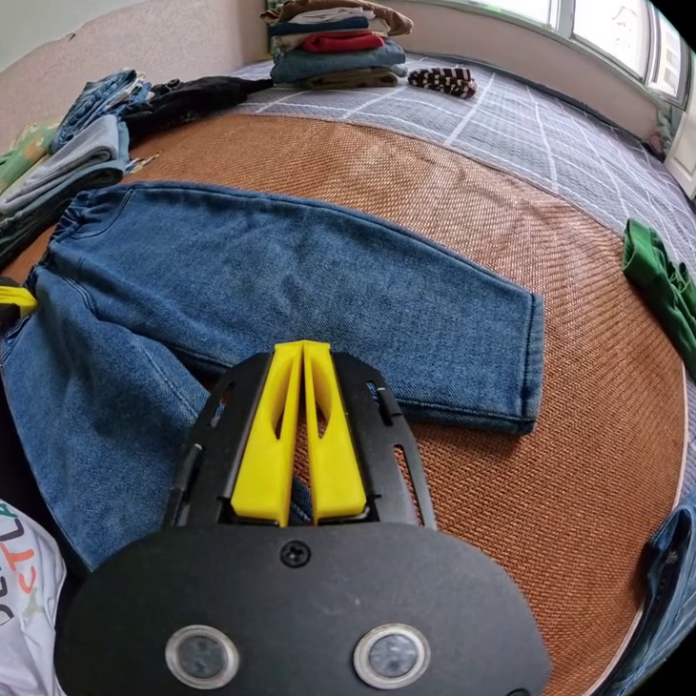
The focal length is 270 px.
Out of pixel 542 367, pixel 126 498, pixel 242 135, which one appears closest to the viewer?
pixel 126 498

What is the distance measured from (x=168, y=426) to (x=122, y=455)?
0.253 ft

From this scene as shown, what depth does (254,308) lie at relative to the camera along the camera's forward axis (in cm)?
29.2

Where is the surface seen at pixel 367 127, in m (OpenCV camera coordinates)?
(0.067, -0.559, 0.553)

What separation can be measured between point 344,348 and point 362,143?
1.703 feet

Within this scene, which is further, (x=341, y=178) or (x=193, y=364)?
(x=341, y=178)

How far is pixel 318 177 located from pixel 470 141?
46.6cm

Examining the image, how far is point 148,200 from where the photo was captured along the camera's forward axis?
1.259 feet

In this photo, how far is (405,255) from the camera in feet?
1.09

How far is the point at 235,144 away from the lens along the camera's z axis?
521 millimetres

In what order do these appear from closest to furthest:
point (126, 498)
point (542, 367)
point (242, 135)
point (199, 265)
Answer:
point (126, 498) < point (542, 367) < point (199, 265) < point (242, 135)

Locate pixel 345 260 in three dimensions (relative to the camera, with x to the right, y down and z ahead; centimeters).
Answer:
(-0.1, -11.0, 32.8)

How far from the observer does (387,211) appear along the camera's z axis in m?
0.40

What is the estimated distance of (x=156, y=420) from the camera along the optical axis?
204 millimetres

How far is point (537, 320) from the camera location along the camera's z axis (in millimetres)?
293

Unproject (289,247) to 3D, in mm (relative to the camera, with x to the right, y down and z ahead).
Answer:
(-76, -135, 338)

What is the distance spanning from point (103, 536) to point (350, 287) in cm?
40.5

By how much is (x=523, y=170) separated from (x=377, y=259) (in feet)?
1.81

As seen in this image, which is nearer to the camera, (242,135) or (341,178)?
(341,178)

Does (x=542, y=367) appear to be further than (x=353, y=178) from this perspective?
No

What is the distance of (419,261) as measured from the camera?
1.080 feet

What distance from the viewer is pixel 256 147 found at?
0.51 metres

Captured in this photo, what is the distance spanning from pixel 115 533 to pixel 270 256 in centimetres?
38.1
